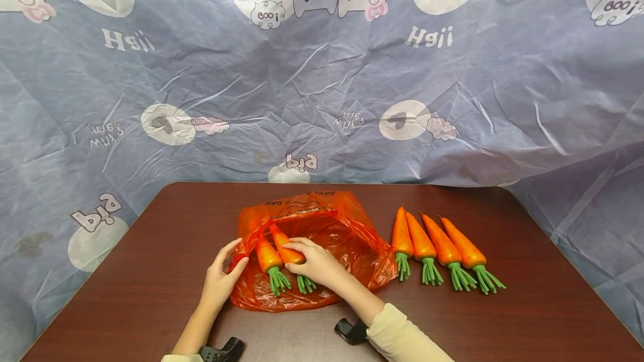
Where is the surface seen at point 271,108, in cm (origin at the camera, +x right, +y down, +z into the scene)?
(-11.1, -20.3, 60.1)

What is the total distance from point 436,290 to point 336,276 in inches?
8.52

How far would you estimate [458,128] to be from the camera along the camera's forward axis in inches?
21.80

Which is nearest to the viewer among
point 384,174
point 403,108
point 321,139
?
point 403,108

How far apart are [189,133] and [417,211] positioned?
2.149ft

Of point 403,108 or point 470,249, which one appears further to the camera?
point 403,108

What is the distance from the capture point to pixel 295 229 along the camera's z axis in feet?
1.87

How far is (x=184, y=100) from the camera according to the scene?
0.58 meters

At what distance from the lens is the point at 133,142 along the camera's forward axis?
0.63 meters

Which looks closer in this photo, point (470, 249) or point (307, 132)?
point (470, 249)

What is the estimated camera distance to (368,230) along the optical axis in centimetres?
46.3

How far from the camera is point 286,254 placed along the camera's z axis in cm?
47.3

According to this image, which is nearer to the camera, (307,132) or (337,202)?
(337,202)

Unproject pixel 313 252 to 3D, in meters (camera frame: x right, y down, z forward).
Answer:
(-0.003, 0.141, 0.422)

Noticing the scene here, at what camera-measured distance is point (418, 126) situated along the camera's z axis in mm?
642

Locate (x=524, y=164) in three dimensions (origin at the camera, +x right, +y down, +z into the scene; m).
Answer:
(0.394, -0.035, 0.449)

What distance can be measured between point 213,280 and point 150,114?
491 mm

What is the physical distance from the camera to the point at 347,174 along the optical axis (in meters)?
0.79

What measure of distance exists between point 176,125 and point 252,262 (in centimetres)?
44.6

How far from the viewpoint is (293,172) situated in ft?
2.52

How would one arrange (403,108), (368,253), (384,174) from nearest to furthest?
1. (368,253)
2. (403,108)
3. (384,174)

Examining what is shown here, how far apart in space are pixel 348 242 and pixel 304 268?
156 mm

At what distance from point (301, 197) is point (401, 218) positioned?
24.2cm
